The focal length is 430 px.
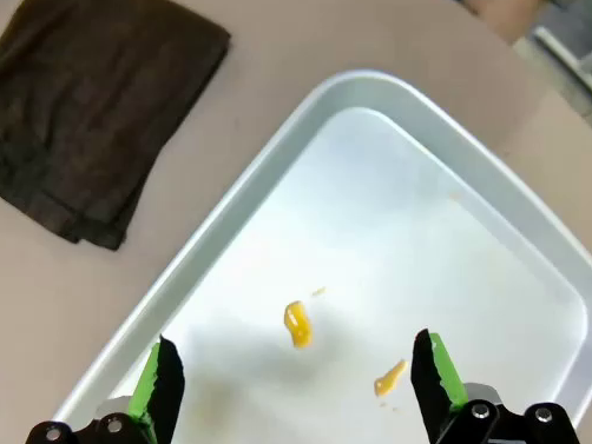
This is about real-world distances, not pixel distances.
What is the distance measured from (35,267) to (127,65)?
5.53 inches

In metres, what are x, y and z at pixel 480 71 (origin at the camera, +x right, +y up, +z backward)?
(0.147, 0.119, -0.306)

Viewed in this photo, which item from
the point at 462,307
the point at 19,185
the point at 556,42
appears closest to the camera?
the point at 19,185

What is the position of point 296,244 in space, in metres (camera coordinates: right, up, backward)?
(0.000, -0.013, -0.255)

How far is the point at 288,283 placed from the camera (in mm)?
251

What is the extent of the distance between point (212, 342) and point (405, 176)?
159 mm

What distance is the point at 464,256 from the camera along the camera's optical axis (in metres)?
0.274

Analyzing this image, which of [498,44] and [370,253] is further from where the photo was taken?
[498,44]

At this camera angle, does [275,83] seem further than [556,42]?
No

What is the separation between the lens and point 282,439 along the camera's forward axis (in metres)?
0.235

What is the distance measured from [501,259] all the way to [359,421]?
147 millimetres

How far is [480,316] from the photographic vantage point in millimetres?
270

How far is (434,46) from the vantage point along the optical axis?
30.2 cm

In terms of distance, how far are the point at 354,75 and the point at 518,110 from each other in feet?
0.501

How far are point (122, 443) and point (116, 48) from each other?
248 mm

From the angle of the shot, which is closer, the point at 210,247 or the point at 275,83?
the point at 210,247

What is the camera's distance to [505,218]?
0.929 ft

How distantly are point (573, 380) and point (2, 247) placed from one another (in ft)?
1.364

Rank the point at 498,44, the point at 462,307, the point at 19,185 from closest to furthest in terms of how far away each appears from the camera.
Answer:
the point at 19,185 < the point at 462,307 < the point at 498,44

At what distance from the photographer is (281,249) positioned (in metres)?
0.253

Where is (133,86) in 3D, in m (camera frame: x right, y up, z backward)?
(-0.102, 0.086, -0.249)

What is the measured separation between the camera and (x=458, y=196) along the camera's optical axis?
0.280m

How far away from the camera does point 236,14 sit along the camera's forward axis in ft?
0.910
